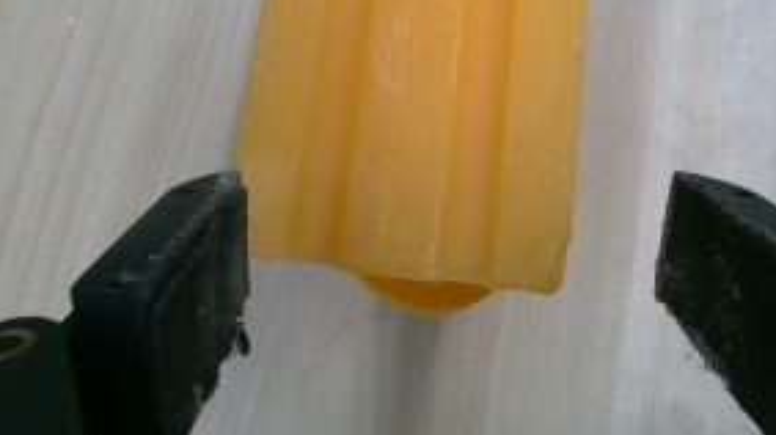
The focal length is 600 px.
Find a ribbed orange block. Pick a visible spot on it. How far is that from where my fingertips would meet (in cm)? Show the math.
Where the fingertips would meet: pixel (452, 210), depth: about 11.4 cm
Ribbed orange block: pixel (408, 147), depth: about 12.0 cm
Ahead = object depth - fingertip depth = 12.0 - 11.4 = 0.6 cm
Right of the fingertips: about -0.8 cm
Down from the fingertips: about -1.2 cm
Distance = sqrt(ahead^2 + right^2 + down^2) = sqrt(0.6^2 + (-0.8)^2 + (-1.2)^2) = 1.6 cm
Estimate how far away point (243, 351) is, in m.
0.201
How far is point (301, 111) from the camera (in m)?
0.123
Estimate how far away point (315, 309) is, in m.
0.204
